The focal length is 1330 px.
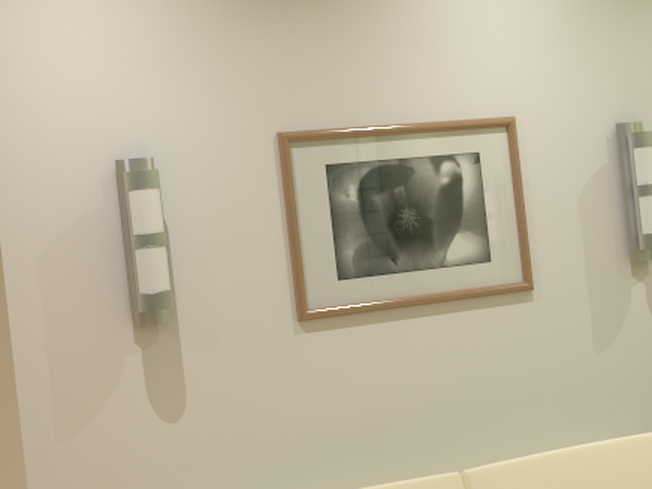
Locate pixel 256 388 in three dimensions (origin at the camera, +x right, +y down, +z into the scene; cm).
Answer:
(-25, 52, 484)

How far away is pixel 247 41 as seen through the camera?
16.0 ft

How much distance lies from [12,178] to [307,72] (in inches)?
44.6

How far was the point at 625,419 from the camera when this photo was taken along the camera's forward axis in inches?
212

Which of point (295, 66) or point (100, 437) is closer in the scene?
point (100, 437)

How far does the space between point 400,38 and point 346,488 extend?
5.64 ft

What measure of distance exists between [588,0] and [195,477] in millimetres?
2485

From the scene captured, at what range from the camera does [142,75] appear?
15.5 ft

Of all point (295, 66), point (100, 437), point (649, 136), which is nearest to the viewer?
point (100, 437)

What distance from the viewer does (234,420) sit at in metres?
4.80

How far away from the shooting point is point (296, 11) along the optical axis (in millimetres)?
4951

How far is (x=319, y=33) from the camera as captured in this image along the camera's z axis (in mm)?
4981

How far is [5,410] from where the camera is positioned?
4.87m

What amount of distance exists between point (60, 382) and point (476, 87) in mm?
1941

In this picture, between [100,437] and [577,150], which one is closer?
[100,437]

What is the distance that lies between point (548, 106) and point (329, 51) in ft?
3.14

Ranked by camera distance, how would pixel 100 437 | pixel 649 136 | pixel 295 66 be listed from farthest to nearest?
pixel 649 136 > pixel 295 66 > pixel 100 437

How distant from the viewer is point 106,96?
469 cm

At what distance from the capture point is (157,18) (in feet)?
15.6

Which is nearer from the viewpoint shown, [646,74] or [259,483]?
[259,483]

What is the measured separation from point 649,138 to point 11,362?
2.62m

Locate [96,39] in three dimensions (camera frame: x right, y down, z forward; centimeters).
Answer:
(-79, -71, 469)

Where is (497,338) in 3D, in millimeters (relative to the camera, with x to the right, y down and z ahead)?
(676, 372, 5197)
